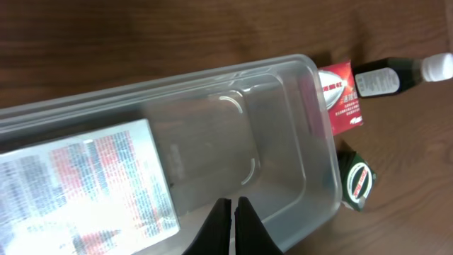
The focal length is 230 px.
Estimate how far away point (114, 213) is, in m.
0.173
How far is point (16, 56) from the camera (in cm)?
17.1
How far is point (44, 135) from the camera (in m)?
0.177
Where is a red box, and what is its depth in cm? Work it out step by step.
Position in the image: (335, 74)
Endpoints: (333, 64), (348, 128)
Size in pixels = √((348 - 333)² + (128 - 64)²) = 66 px
True size ≈ 8.4 cm
Distance = focal length · true size / size in pixels = 230 · 8.4 / 66 = 29.3 cm
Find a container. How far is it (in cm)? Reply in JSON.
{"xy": [236, 117], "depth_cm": 25.7}
